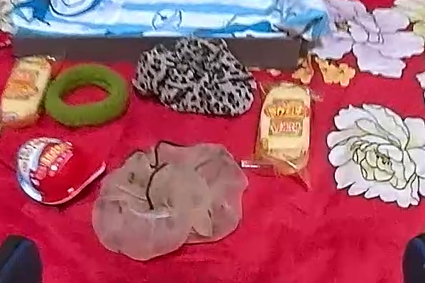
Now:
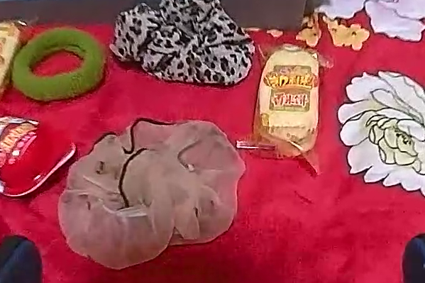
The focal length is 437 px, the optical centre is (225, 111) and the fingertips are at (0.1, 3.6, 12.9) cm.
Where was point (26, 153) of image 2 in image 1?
[64, 168]
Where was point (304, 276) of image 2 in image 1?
[298, 272]
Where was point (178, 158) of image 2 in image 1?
[194, 171]
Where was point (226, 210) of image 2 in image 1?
[234, 214]
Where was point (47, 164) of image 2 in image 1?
[81, 178]
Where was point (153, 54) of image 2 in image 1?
[170, 89]
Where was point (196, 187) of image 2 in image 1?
[209, 194]
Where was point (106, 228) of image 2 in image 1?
[135, 227]
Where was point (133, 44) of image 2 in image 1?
[153, 79]
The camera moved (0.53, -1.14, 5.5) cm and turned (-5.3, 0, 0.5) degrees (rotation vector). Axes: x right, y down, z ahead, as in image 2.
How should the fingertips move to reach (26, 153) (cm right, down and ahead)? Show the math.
Same point in image 1: (64, 168)
Lens distortion: too large to triangulate
Depth ≈ 24.4 cm
Right of the camera ≈ -12.1 cm
Down from the camera ≈ 2.5 cm
Offset = (right, down, depth) - fingertips = (-12.1, 2.5, 24.4) - (0.1, 3.6, 12.9) = (-12.2, -1.1, 11.5) cm
Between the fingers? no
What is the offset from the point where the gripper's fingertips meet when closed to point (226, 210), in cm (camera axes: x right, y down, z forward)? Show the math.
Same point in image 1: (234, 214)
Lens distortion: small
With the camera's turn undone = (234, 214) rotated by (5.3, 0, -0.5) degrees = (235, 172)
Parallax in y = 172 - 210 = -38 px
Pixels from centre = 172 - 111 = 61 px
Depth = (focal length × move down - pixels from centre × move ahead) / parallax = (437 × (-1.14) - 61 × 5.5) / (-38) = (-498.18 - 335.5) / (-38) = -833.68 / (-38) = 21.9 cm
Right of the camera = (x - centre x) × depth / focal length = (226 - 225) × 21.9 / 437 = 0.1 cm
Down from the camera = (y - centre y) × depth / focal length = (210 - 111) × 21.9 / 437 = 5.0 cm
Offset = (right, down, depth) - fingertips = (0.1, 5.0, 21.9) - (0.1, 3.6, 12.9) = (0.0, 1.4, 9.0) cm
Between the fingers? no
